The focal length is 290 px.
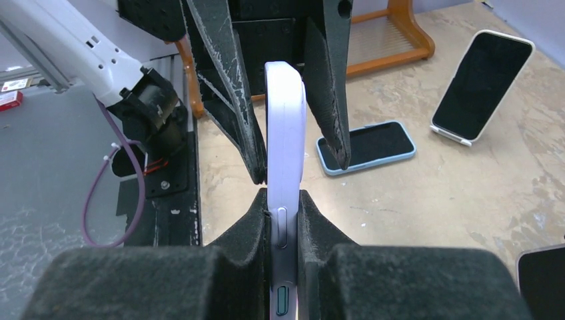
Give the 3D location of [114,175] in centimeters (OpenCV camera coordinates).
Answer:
(-30.0, 1.7, 49.8)

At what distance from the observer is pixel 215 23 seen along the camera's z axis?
133 mm

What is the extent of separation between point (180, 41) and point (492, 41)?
0.51m

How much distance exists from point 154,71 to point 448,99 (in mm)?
439

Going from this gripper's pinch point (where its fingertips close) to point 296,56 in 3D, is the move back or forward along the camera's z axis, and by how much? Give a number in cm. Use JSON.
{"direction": "forward", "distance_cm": 3.7}

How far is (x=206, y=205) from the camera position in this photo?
45.5 centimetres

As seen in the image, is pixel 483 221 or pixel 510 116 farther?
pixel 510 116

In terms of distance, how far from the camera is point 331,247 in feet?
0.25

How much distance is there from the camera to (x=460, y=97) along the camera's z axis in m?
0.43

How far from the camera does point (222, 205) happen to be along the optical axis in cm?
45.3

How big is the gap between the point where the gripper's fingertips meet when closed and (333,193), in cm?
30.4

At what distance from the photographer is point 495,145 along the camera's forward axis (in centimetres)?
46.1

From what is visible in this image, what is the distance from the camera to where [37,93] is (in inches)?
26.01

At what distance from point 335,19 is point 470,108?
1.230 ft

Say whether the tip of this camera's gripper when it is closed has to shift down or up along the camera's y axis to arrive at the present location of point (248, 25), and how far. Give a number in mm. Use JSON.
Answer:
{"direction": "up", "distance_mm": 95}

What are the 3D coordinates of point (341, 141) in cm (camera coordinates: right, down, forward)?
(2.8, -1.2, 14.9)

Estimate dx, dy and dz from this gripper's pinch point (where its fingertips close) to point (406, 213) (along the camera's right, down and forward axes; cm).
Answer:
(17.1, 5.4, 26.3)

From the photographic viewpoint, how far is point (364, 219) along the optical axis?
1.359 feet

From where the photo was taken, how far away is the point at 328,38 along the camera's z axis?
0.15 meters

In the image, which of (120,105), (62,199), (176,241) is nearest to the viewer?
(120,105)

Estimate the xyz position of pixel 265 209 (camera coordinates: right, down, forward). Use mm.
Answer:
(-9, 17, 110)

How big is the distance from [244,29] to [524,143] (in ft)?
1.65

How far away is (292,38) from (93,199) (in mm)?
461

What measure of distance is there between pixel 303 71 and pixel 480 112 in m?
0.36

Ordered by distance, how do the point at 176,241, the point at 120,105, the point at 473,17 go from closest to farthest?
the point at 120,105
the point at 176,241
the point at 473,17

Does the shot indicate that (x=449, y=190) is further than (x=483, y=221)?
Yes

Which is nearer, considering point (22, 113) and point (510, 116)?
point (510, 116)
